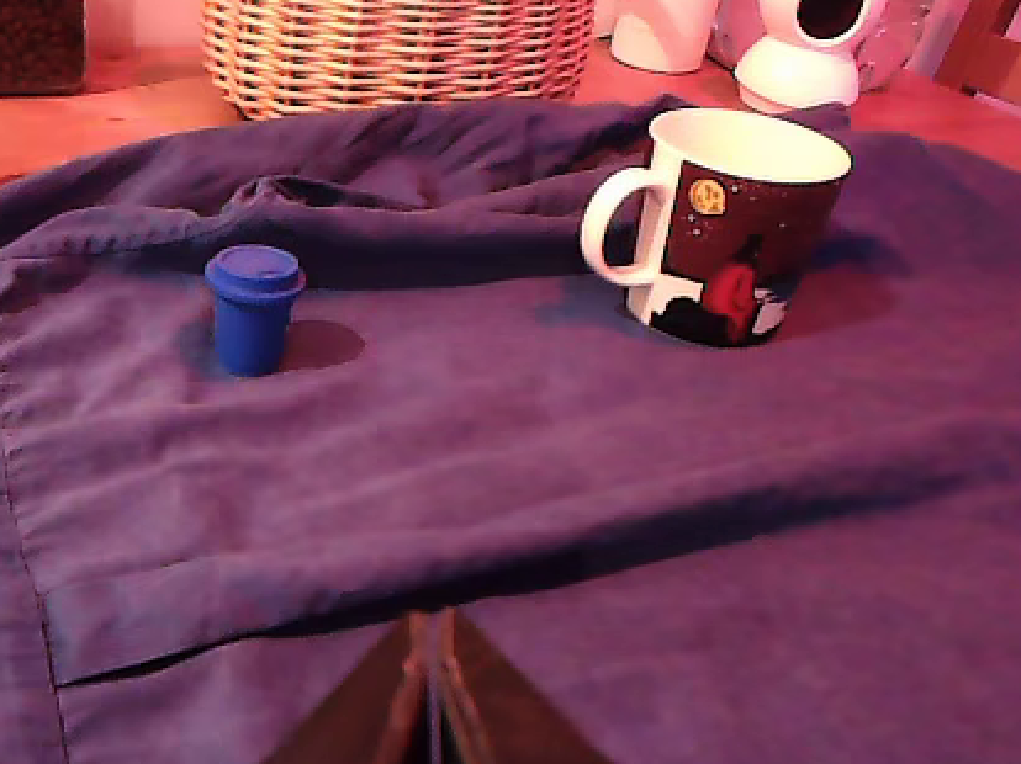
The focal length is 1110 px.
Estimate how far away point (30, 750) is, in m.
0.24
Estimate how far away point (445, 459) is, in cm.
33.5
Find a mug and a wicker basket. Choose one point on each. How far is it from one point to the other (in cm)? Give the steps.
Mug: at (736, 183), depth ≈ 37.8 cm
Wicker basket: at (324, 16), depth ≈ 52.4 cm
Gap across the image ≈ 18.3 cm
Depth gap = 52.4 - 37.8 = 14.6 cm
Total distance = √(gap across the image² + depth gap²) = √(18.3² + 14.6²) = 23.4 cm
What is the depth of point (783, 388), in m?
0.39
